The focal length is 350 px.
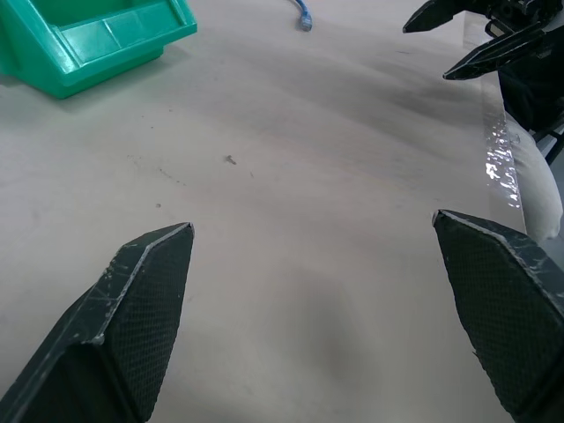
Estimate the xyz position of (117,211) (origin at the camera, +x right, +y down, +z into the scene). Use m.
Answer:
(-0.074, 0.000, 0.155)

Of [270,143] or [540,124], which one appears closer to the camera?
[270,143]

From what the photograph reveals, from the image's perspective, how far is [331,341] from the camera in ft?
0.413

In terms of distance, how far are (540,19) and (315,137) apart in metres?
0.195

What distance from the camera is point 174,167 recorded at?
182mm

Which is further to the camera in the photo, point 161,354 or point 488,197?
point 488,197

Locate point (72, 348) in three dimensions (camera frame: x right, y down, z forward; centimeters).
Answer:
(-3.3, 2.2, 5.4)

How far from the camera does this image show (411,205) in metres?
0.191

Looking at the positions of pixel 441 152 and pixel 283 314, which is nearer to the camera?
pixel 283 314

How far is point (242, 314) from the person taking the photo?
127mm

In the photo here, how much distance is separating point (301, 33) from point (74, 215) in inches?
11.59

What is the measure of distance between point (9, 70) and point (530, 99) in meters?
1.050

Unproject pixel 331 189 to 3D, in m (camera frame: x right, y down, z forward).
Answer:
(0.027, -0.013, 0.190)

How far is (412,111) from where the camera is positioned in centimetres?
27.6

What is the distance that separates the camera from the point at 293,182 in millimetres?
189

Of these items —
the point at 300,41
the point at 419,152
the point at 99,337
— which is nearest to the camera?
the point at 99,337

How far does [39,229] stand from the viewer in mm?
141

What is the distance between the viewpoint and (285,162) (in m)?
0.201

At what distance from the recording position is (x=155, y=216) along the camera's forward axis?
0.513 ft

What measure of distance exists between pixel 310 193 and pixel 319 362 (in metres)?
0.089

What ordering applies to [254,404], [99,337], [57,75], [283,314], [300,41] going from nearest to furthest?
[99,337] < [254,404] < [283,314] < [57,75] < [300,41]

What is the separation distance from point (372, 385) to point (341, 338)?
0.060 ft
